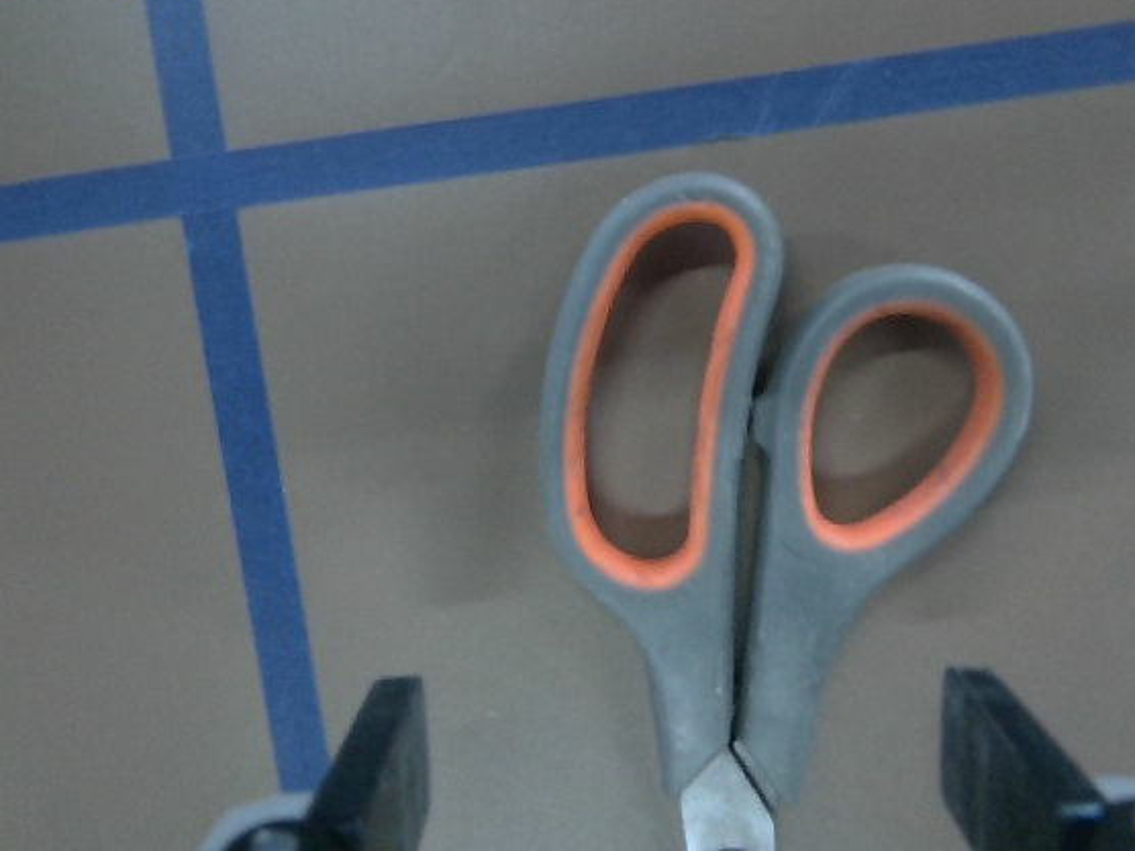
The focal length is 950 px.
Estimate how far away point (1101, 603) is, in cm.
16.7
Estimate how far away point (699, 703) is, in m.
0.161
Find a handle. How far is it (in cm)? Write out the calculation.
Location: (674, 596)
Edge pixels: (541, 467), (737, 488)
Size in the image = √((737 − 541)² + (488 − 467)²) = 197 px
Physical size ≈ 3.4 cm
Depth = focal length × physical size ÷ size in the image = 950 × 3.4 ÷ 197 = 16.4 cm
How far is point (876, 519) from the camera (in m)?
0.161
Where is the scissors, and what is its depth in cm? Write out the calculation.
Location: (733, 717)
Edge pixels: (543, 388), (873, 592)
Size in the image = √((873 − 543)² + (592 − 388)²) = 388 px
Physical size ≈ 6.6 cm
Depth = focal length × physical size ÷ size in the image = 950 × 6.6 ÷ 388 = 16.2 cm
